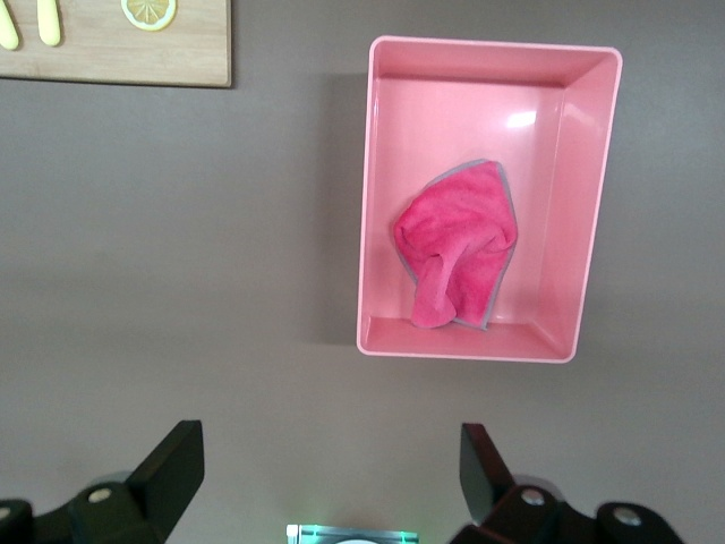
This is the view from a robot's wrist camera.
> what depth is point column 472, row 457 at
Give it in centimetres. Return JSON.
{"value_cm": 13.0}
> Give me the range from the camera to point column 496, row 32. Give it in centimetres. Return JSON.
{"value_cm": 49.8}
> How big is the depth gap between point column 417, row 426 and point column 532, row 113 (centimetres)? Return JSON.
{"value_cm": 9.0}
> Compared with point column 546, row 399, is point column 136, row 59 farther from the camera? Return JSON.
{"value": false}
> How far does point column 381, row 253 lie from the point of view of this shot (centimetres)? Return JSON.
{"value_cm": 55.8}
